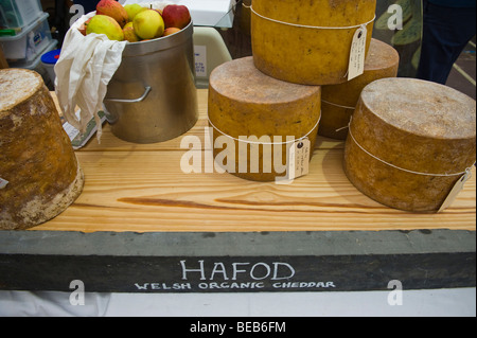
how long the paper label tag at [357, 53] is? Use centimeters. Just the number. 14
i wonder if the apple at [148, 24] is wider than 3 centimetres yes
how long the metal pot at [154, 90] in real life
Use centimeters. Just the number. 37
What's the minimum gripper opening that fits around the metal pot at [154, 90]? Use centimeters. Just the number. 25
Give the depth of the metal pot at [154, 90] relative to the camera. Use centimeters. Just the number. 128
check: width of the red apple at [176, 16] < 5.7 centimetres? no
